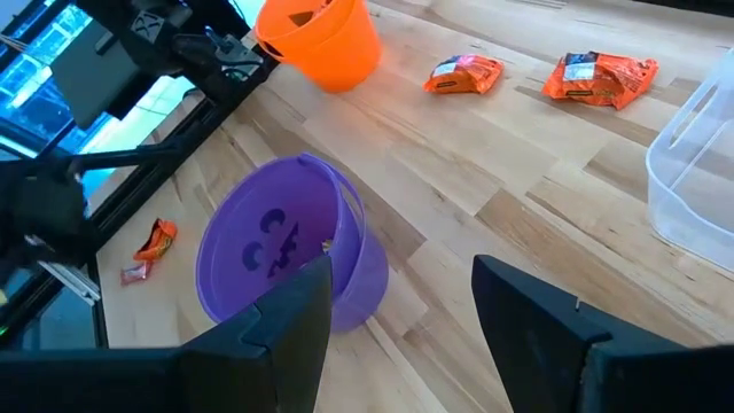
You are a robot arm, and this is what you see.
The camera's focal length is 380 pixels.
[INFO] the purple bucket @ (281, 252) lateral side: Left.
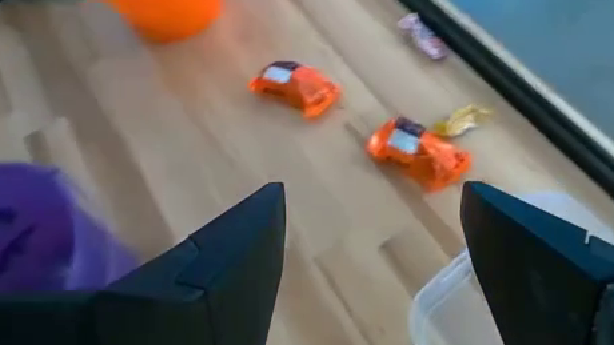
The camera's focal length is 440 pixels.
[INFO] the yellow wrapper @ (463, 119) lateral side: Right.
